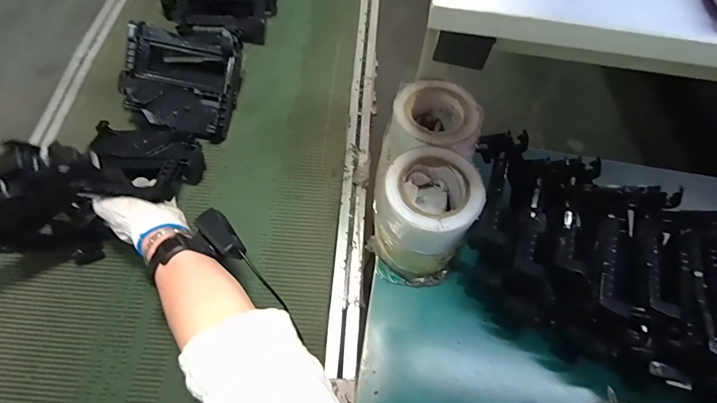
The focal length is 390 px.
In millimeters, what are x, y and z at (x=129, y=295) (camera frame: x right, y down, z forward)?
(-331, 136, 559)

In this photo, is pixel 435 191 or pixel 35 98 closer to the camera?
pixel 435 191

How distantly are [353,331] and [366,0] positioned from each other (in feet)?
2.351

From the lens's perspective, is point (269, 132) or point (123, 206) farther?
point (269, 132)

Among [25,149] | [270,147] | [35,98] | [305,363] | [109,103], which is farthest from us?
[35,98]

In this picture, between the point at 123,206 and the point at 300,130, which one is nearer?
the point at 123,206

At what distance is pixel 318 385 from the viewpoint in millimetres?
298

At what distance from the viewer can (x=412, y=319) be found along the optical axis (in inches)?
21.42

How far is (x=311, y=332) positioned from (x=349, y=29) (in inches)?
24.87

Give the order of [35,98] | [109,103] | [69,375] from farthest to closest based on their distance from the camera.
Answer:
[35,98] → [109,103] → [69,375]

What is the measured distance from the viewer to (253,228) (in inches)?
23.69

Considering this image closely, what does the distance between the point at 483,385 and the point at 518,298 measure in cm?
13.6

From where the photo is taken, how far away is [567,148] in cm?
179.5

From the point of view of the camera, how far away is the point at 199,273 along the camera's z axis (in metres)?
0.393

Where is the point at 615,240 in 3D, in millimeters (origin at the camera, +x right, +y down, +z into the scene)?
(302, 46, 454)

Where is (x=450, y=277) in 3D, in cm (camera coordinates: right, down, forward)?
(13.4, 11.2, 56.5)

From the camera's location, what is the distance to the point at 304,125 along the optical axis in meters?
0.694

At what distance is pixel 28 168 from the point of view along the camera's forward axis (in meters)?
0.423

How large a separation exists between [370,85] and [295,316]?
455 mm

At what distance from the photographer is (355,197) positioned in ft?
2.110

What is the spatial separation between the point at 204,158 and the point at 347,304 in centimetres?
34.4

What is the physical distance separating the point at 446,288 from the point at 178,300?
35.3cm

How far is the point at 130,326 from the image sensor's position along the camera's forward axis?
0.540 meters
